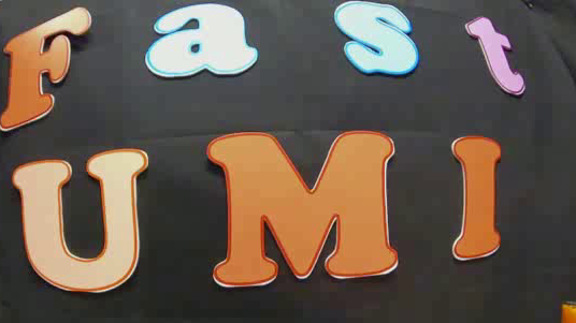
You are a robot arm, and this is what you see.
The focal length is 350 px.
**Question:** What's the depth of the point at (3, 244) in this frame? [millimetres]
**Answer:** around 521 millimetres

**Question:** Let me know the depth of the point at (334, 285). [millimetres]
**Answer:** around 643 millimetres

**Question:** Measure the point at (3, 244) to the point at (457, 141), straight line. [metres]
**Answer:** around 0.993 metres

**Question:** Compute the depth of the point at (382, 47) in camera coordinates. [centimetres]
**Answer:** around 84.3 centimetres

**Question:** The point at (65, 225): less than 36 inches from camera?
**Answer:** yes

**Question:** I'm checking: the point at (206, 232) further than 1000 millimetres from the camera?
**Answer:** no

